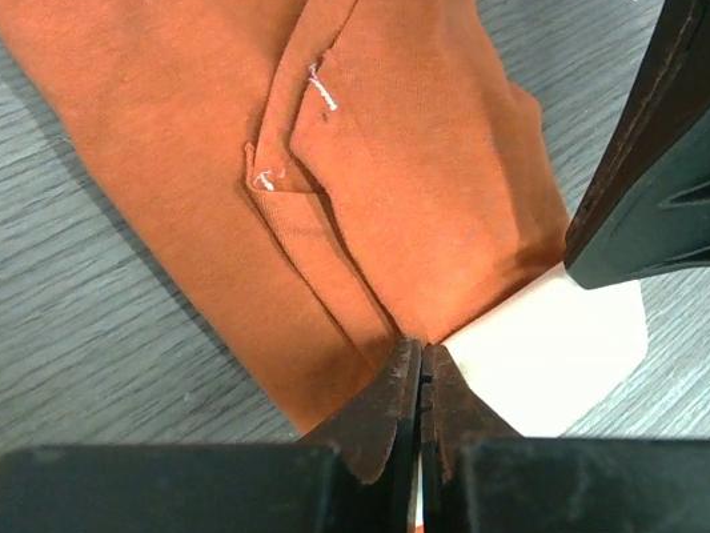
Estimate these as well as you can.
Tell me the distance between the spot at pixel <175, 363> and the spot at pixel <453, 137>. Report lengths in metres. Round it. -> 0.09 metres
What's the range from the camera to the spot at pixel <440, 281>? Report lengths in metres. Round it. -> 0.14 metres
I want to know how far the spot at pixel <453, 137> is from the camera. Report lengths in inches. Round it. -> 6 inches
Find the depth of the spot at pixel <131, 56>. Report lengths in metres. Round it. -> 0.12 metres
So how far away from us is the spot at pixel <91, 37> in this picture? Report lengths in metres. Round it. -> 0.12 metres
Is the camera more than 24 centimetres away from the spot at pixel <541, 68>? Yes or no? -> no
